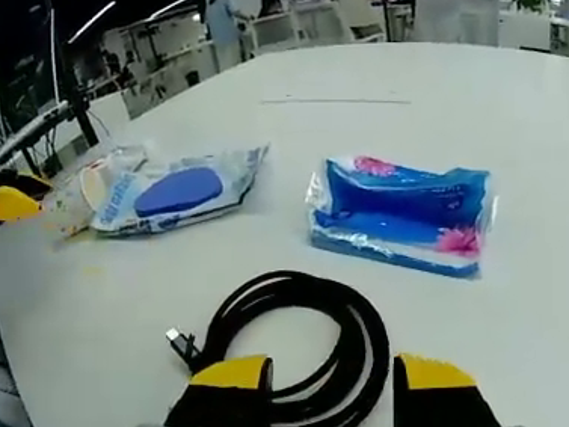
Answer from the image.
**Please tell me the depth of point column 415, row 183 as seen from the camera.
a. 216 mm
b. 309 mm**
a

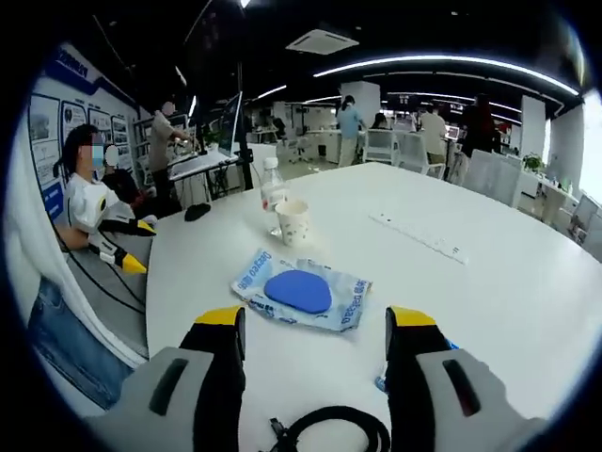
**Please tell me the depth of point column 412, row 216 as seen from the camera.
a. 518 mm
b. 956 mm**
a

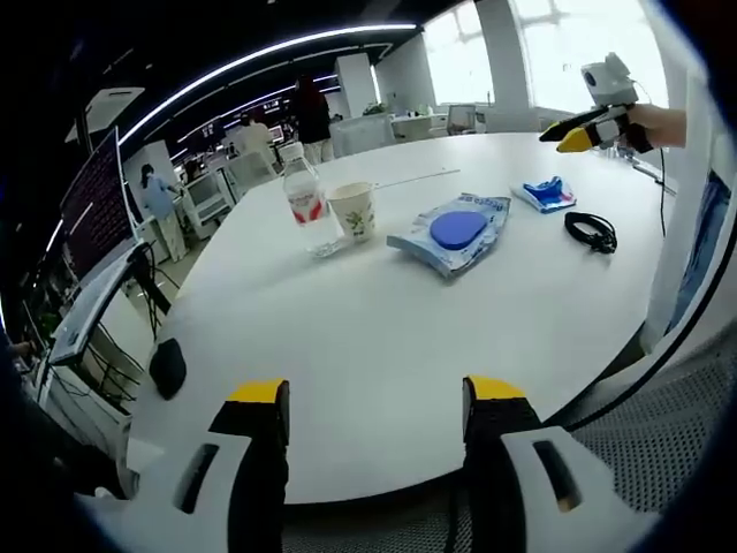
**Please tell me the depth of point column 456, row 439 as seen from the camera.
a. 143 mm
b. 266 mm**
a

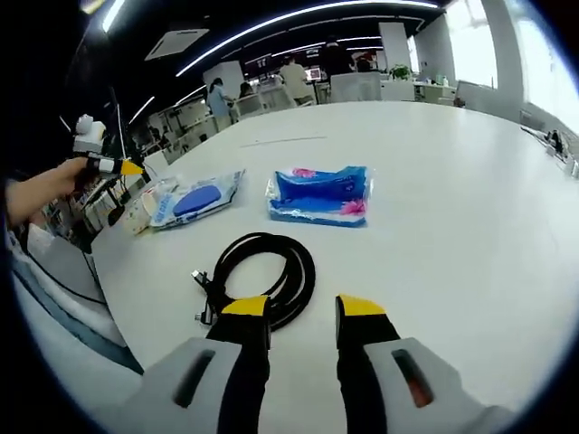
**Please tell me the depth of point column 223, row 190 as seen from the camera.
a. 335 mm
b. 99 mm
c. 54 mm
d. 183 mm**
a

